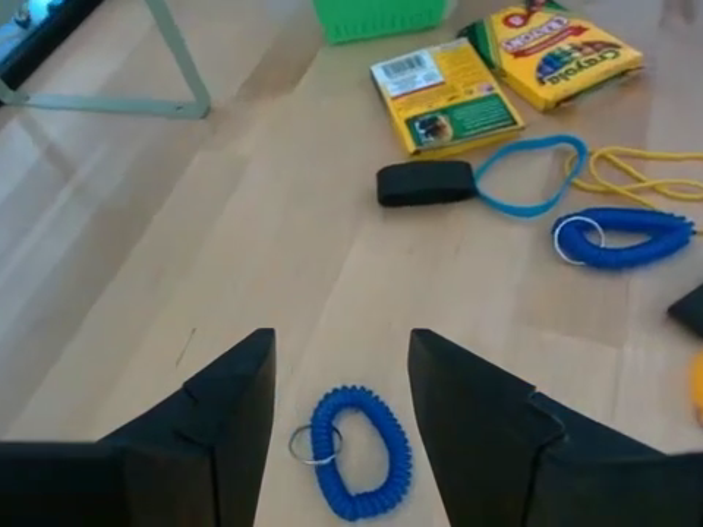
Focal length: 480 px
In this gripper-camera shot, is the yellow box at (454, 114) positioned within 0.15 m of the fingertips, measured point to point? No.
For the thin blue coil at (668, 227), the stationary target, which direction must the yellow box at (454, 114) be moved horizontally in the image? Right.
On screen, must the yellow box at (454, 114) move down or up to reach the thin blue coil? Down.
